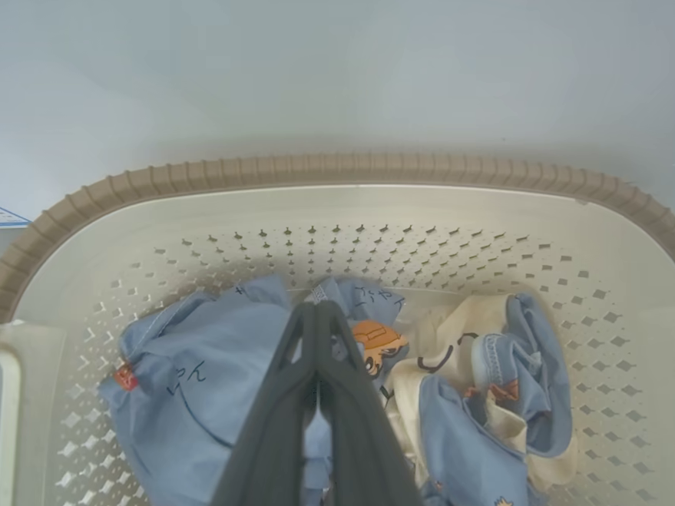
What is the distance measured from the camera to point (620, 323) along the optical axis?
182 mm

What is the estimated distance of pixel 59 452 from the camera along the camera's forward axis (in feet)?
0.51

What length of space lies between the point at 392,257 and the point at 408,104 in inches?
3.99

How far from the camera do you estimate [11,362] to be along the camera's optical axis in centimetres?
13.4

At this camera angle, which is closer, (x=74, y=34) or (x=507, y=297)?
(x=74, y=34)

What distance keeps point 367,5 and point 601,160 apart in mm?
159

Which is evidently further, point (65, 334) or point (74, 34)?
point (65, 334)

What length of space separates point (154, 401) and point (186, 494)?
0.04 metres

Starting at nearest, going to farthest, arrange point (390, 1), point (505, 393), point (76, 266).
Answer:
point (390, 1) < point (76, 266) < point (505, 393)

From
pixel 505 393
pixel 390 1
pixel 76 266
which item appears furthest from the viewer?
pixel 505 393

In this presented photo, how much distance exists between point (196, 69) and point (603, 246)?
7.06 inches

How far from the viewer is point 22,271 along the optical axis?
128mm

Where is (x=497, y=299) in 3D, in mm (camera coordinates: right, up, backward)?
(94, -27, -225)

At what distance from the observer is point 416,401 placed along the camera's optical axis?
0.607 ft

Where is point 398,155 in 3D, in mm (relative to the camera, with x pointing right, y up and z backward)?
(24, 39, -150)

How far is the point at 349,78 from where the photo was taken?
0.377 feet

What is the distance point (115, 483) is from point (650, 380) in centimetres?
26.4

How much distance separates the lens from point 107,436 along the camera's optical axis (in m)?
0.19

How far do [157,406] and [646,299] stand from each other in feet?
0.74

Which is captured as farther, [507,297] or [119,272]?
[507,297]

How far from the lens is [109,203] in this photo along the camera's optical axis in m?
0.13

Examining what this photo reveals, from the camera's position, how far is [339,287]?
9.04 inches

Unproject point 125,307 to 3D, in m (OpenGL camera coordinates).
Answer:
(-0.110, -0.028, -0.192)
